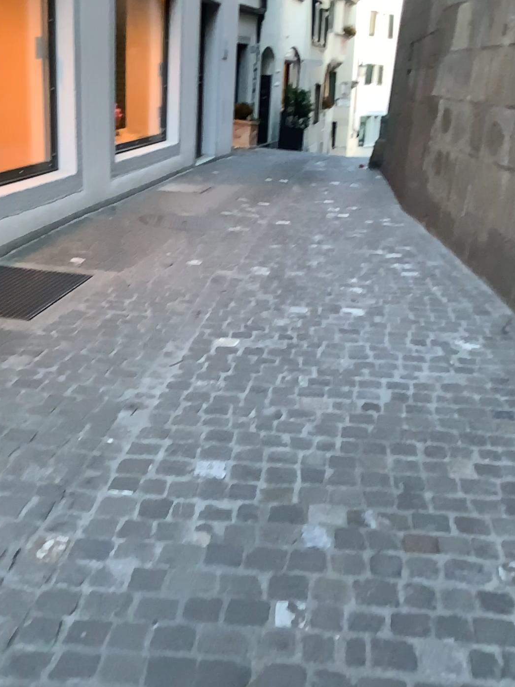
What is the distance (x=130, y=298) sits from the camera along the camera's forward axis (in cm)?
407

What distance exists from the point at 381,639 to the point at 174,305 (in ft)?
8.15

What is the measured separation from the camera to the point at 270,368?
321 centimetres

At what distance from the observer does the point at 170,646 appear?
1.72 meters

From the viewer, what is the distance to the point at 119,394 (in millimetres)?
2949

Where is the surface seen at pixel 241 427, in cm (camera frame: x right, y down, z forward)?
(-6, 29, 272)

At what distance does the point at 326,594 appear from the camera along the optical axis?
1.88 m

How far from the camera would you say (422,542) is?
209 cm

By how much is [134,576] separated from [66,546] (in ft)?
0.72

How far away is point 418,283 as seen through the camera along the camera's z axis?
451 cm

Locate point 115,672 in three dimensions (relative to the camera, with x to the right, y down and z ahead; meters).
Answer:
(-0.30, 0.68, 1.64)

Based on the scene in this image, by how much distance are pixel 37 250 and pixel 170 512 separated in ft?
10.3

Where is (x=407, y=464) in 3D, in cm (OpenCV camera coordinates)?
(47, 38, 249)

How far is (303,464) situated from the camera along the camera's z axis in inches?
97.7

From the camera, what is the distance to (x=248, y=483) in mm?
2371
